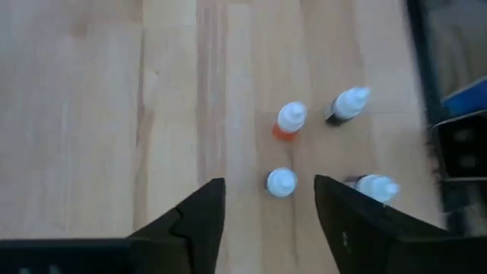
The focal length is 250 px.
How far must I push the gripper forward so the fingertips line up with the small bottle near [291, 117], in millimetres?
Around 56 millimetres forward.
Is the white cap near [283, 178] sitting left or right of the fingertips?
Easy: right.
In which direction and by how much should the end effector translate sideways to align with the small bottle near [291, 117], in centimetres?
Something like 1.9 centimetres right.
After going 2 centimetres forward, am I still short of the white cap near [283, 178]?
Yes
